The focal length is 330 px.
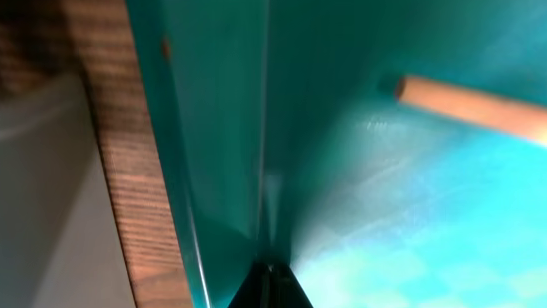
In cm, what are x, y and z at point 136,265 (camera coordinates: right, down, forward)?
(-4.8, 3.9, 11.2)

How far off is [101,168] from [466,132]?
9.1 centimetres

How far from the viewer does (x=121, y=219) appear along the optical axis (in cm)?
9.9

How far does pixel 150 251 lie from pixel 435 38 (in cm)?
10.0

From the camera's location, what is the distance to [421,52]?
2.47 inches

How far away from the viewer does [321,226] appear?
3.58 inches

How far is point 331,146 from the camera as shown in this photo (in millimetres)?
76

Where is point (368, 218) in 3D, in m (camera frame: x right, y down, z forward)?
(0.026, 0.018, 0.088)

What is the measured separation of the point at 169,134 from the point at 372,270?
0.072m

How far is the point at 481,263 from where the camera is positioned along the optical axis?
93 mm

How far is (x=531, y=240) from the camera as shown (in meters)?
0.086

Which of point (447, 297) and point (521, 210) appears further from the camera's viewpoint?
point (447, 297)

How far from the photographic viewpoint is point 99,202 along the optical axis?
0.092 m

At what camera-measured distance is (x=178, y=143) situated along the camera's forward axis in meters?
0.080

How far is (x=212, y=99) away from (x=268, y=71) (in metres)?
0.014

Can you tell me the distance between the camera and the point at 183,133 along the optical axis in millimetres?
78

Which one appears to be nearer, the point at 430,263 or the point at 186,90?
the point at 186,90

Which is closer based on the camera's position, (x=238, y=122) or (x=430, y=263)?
(x=238, y=122)

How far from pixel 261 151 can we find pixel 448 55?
4.4 centimetres

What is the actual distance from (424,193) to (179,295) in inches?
3.67

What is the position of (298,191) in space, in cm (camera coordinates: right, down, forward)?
(0.6, 1.0, 8.5)
